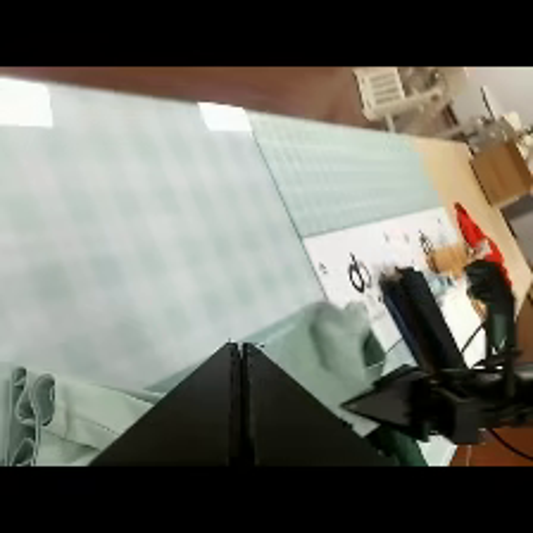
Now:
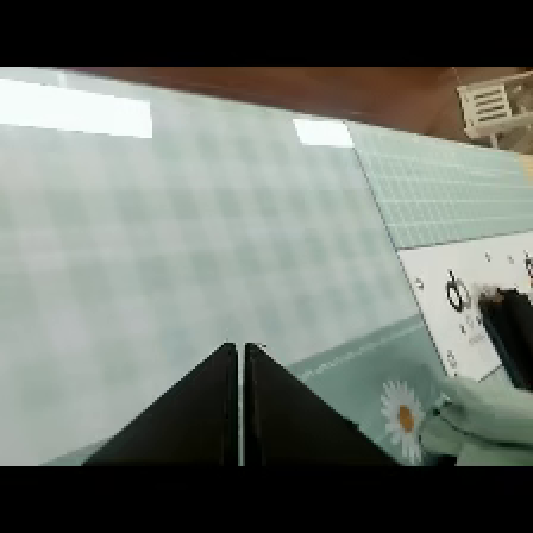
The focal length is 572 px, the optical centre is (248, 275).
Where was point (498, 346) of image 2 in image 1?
[398, 321]
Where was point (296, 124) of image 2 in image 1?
[195, 117]
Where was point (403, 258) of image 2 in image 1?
[307, 244]
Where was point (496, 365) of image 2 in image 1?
[396, 339]
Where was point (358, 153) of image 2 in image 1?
[258, 143]
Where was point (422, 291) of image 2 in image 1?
[326, 275]
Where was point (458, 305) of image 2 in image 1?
[360, 286]
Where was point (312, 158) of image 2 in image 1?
[213, 150]
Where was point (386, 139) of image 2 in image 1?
[285, 127]
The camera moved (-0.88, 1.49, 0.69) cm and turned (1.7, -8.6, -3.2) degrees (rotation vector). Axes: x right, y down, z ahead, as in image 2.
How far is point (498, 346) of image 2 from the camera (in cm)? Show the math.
Match in image 1: (398, 321)
Lens distortion: small
Corrected for the turn = (398, 321) rotated by (-1.7, 8.6, 3.2) degrees = (491, 352)
Parallax in x = 491 − 498 = -7 px, too small to triangulate
Depth ≈ 113.5 cm
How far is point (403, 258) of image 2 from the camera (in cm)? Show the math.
Match in image 1: (307, 244)
Lens distortion: small
Corrected for the turn = (307, 244) rotated by (-1.7, 8.6, 3.2) degrees = (397, 266)
Parallax in y = 266 − 258 = 8 px, too small to triangulate
Depth ≈ 99.9 cm
